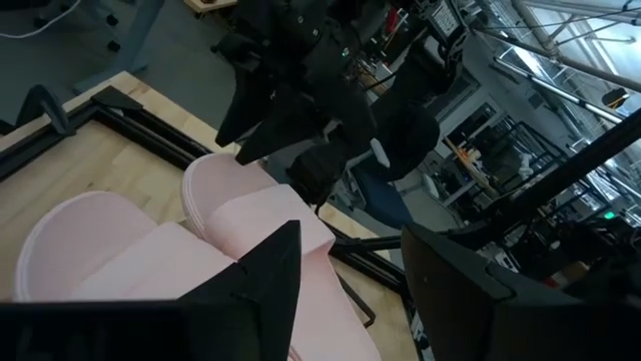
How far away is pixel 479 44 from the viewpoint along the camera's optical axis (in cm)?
456.3

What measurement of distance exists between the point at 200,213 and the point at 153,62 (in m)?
2.57

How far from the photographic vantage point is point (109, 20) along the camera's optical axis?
226.4cm

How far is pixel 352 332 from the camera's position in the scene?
0.968ft

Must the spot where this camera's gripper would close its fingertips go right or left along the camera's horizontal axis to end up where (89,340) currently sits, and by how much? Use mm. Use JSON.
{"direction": "left", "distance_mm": 36}

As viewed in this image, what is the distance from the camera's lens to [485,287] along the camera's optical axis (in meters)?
0.06

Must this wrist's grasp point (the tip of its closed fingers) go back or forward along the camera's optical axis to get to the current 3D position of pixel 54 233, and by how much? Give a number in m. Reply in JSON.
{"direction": "forward", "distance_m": 0.081}

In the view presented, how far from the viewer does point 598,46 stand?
12.395 feet

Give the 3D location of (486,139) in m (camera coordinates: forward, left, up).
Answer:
(4.430, -2.246, 0.597)

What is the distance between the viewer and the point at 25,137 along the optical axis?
39.8 centimetres

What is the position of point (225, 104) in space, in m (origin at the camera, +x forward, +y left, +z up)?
(2.699, 0.807, 0.655)

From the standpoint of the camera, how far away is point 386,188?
97.34 inches

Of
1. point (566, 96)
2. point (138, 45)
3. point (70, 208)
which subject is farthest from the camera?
point (566, 96)

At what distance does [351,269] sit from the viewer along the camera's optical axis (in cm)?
71.3

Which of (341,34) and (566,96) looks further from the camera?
(566,96)

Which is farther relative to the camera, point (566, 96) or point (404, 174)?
point (566, 96)

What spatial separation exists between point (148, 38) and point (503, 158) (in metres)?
4.30

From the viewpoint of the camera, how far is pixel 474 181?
4173 millimetres

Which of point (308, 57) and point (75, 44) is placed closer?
point (308, 57)

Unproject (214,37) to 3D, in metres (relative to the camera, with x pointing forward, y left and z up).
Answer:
(3.584, 1.199, 1.619)

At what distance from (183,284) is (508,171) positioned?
15.969 ft

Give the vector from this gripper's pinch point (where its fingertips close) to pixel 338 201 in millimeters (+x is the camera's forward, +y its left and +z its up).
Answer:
(2424, -109, -118)

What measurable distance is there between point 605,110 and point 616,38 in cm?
83.0

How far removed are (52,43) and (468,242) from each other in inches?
92.23

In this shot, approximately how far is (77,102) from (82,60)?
182.9cm

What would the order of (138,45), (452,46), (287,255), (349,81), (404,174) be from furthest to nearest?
1. (404,174)
2. (138,45)
3. (452,46)
4. (349,81)
5. (287,255)

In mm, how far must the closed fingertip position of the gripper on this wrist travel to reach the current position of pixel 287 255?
34
